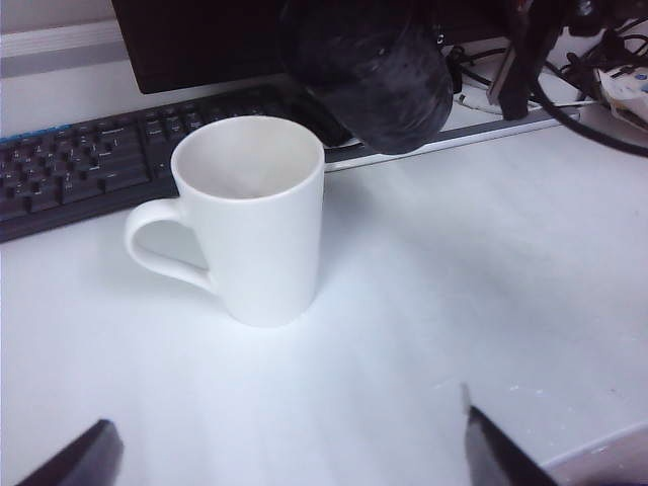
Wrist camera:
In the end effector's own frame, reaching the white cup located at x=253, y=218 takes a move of 0.034 metres left, 0.026 metres down and 0.153 metres forward.
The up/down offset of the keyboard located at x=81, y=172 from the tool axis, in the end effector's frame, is 0.063 metres down.
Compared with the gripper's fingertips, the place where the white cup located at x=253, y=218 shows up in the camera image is higher.
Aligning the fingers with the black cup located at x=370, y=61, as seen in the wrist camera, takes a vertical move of 0.048 metres up.
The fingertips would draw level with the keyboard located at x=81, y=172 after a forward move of 0.321 metres.
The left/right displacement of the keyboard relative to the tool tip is 0.216 metres left.
